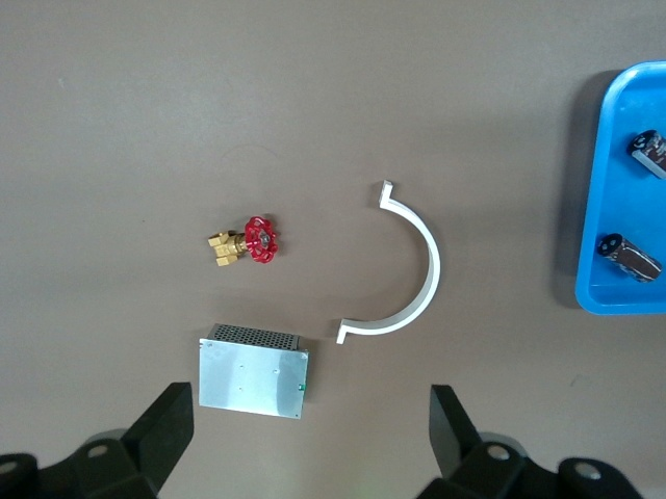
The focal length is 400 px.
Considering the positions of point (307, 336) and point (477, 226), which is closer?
point (477, 226)

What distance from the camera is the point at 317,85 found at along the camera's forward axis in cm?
41.8

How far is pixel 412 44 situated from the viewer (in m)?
0.40

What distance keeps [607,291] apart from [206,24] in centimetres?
52.8

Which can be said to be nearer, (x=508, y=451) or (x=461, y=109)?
(x=508, y=451)

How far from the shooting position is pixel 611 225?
450mm

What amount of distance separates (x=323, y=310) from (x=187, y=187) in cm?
21.4

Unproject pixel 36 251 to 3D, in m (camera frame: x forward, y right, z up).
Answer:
(0.487, -0.365, 0.004)

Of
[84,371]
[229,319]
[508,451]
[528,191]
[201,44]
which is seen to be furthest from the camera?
[84,371]

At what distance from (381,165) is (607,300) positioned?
30.0 cm

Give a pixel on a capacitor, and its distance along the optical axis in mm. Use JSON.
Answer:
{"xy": [629, 257], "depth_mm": 434}

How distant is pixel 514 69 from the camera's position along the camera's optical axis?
40.7 cm

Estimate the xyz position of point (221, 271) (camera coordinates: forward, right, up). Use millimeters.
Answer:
(487, -139, -21)

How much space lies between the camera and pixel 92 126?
1.438ft

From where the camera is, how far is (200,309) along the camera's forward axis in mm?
504

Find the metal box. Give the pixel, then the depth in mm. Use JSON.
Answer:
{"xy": [253, 369], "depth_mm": 486}

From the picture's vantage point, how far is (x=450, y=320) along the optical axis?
49.8 centimetres

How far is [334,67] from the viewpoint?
1.350ft

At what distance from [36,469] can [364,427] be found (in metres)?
0.50
